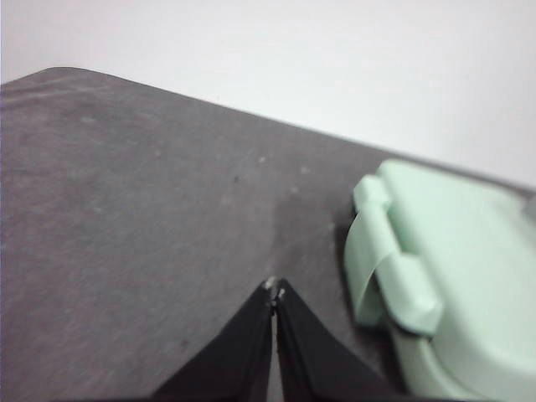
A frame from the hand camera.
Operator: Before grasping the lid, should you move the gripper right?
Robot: yes
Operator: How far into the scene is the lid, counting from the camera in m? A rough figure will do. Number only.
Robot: 0.30
